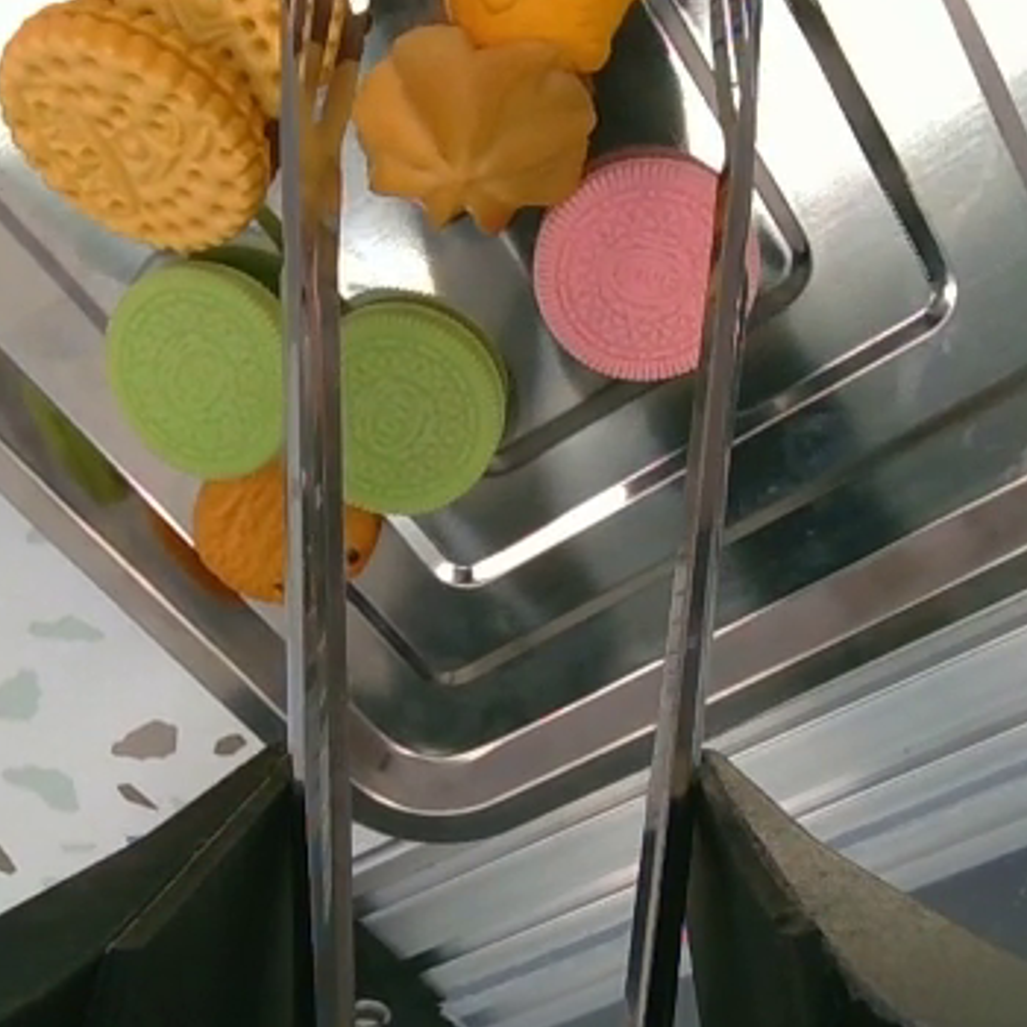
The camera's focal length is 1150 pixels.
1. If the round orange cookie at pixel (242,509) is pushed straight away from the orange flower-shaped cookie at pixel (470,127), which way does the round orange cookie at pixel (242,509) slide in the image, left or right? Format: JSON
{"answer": "left"}
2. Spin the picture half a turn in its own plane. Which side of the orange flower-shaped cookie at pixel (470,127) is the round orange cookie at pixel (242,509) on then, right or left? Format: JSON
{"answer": "right"}
